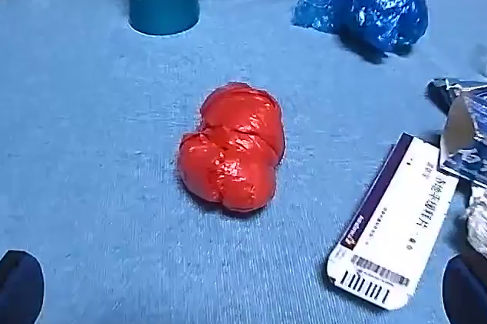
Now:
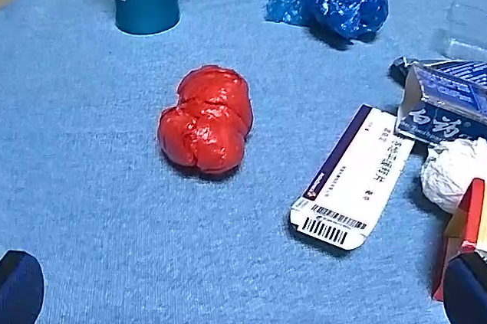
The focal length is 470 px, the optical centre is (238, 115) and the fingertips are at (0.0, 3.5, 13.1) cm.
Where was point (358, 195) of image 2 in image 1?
[401, 244]
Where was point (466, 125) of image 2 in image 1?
out of view
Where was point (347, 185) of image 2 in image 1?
[388, 232]
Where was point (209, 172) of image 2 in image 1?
[236, 210]
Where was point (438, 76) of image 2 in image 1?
out of view
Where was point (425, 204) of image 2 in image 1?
[468, 251]
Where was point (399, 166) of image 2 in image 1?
[443, 208]
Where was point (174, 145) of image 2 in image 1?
[197, 179]
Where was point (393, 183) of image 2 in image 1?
[437, 229]
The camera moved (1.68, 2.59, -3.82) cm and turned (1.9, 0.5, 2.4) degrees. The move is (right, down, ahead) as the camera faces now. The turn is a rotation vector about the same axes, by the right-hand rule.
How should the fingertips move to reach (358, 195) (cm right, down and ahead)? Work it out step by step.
Same point in image 1: (401, 244)
Lens distortion: too large to triangulate
Depth by eye ≈ 27.2 cm
Right of the camera ≈ 7.2 cm
Down from the camera ≈ 4.8 cm
Offset = (right, down, depth) − fingertips = (7.2, 4.8, 27.2) − (0.0, 3.5, 13.1) = (7.2, 1.3, 14.1) cm
Between the fingers? no
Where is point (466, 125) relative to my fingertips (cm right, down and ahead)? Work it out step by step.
Same point in image 1: out of view, so can't triangulate
Depth by eye ≈ 28.4 cm
Right of the camera ≈ 15.0 cm
Down from the camera ≈ 0.6 cm
Offset = (right, down, depth) − fingertips = (15.0, 0.6, 28.4) − (0.0, 3.5, 13.1) = (15.0, -2.9, 15.3) cm
Between the fingers? no
